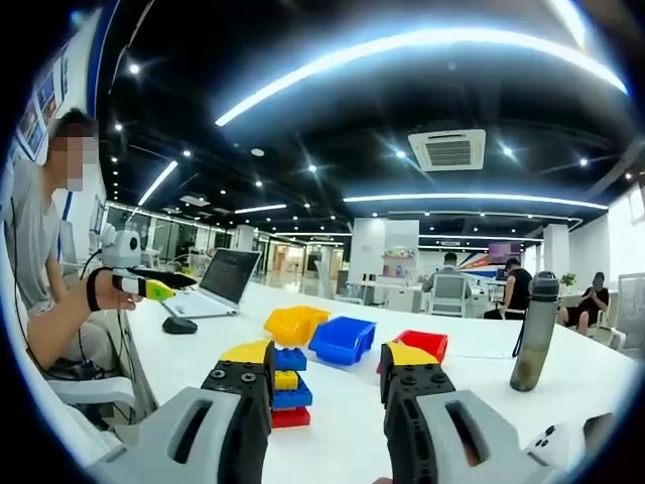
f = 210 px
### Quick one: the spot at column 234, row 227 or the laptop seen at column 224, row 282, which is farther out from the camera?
the spot at column 234, row 227

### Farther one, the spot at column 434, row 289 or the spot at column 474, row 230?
the spot at column 474, row 230

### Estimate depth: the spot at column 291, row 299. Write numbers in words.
one hundred twenty centimetres

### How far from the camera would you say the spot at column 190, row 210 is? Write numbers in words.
four hundred eighty-one centimetres

